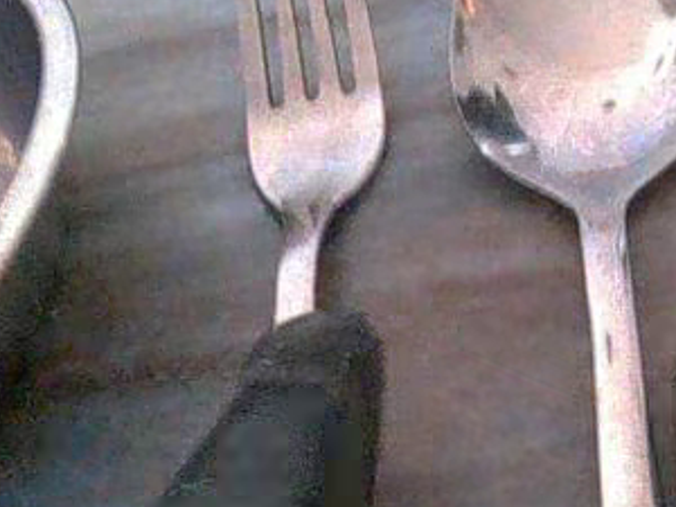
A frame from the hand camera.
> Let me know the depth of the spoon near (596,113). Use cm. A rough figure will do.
14 cm
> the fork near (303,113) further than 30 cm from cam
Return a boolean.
False
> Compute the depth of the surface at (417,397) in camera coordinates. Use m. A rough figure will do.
0.11 m
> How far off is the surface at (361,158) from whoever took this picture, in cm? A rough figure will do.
14 cm
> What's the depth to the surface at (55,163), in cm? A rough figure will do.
12 cm
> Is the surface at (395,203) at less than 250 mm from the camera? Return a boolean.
True
